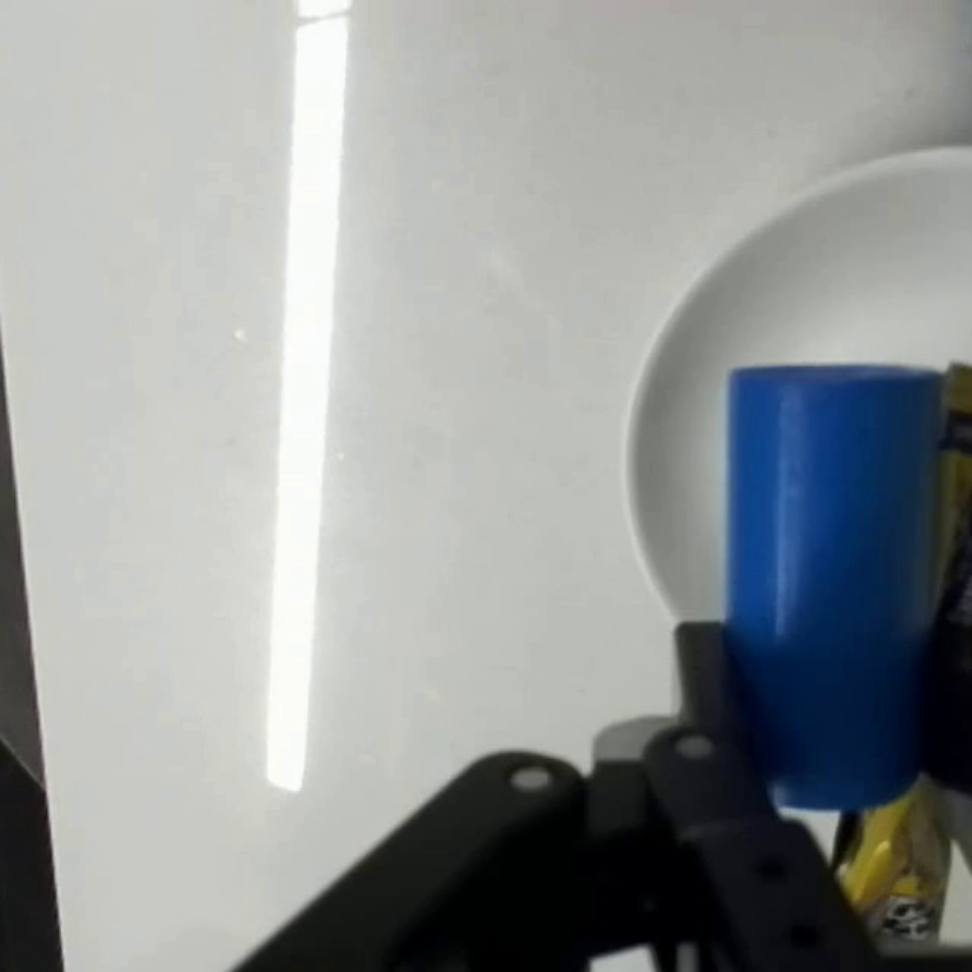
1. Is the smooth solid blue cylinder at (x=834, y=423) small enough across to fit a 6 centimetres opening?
yes
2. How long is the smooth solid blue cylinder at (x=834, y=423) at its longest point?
about 6.1 centimetres
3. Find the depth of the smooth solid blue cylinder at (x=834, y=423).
about 14.7 centimetres
